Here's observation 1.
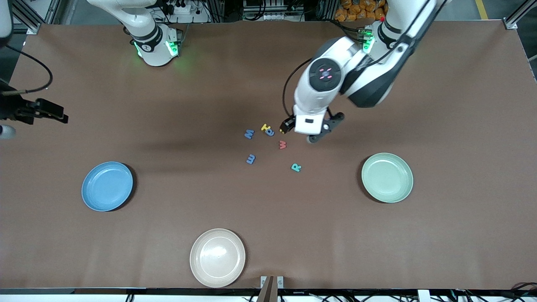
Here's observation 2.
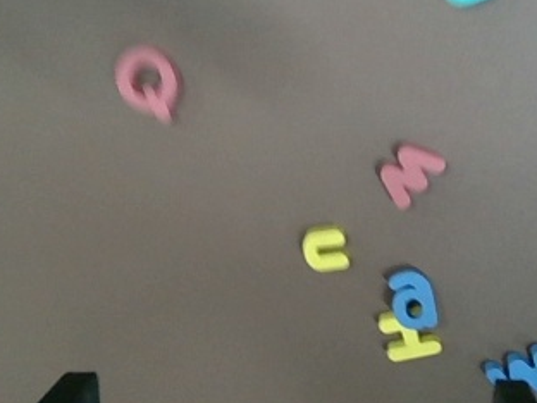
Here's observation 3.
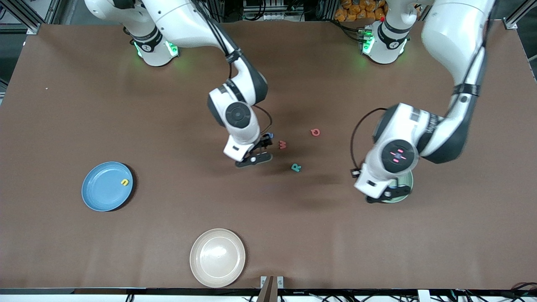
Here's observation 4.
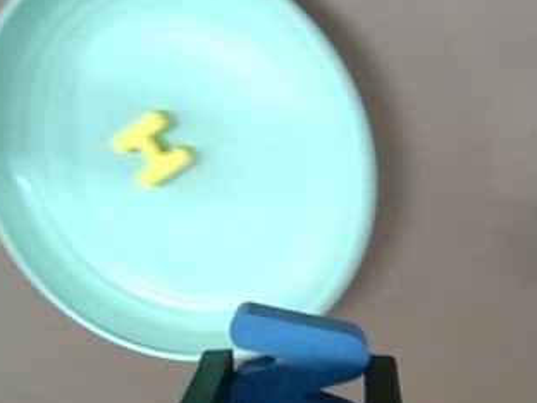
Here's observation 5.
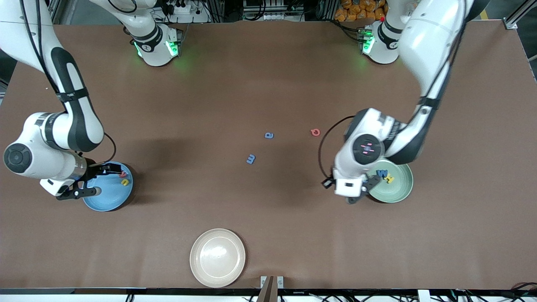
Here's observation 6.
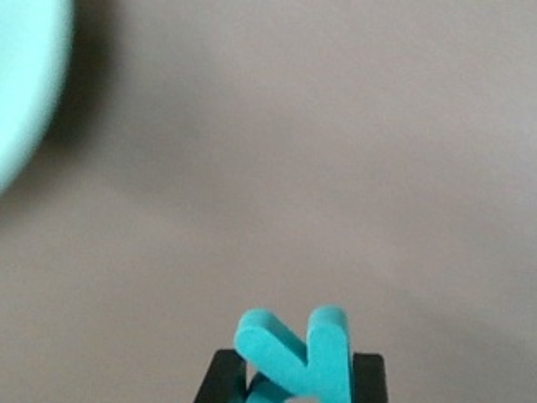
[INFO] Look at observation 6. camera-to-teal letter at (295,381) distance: 5.8 inches
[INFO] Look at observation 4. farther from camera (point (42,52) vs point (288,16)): point (42,52)
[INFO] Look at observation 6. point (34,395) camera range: 12.2 inches
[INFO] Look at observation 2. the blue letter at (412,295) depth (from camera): 14.9 inches
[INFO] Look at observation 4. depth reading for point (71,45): 12.8 inches
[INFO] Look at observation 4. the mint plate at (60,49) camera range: 12.8 inches
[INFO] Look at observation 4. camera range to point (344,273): 11.7 inches
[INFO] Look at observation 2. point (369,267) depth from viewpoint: 15.3 inches
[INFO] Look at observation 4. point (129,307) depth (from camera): 14.1 inches
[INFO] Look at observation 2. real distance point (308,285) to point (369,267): 1.5 inches
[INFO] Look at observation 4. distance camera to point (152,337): 13.8 inches
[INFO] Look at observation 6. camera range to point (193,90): 10.3 inches
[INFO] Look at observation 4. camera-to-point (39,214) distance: 14.1 inches
